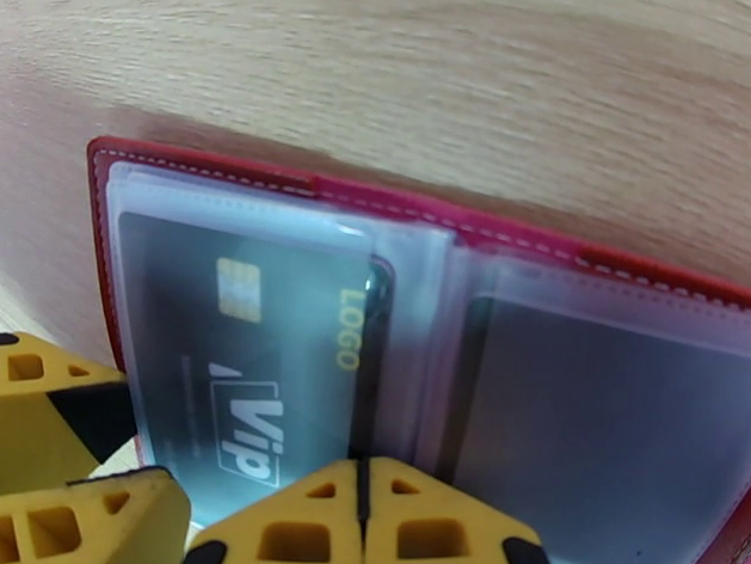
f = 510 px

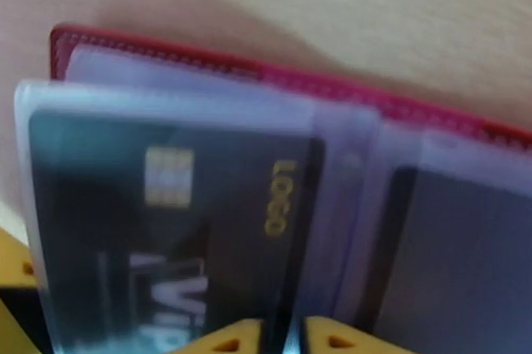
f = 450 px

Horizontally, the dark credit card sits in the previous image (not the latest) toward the left.
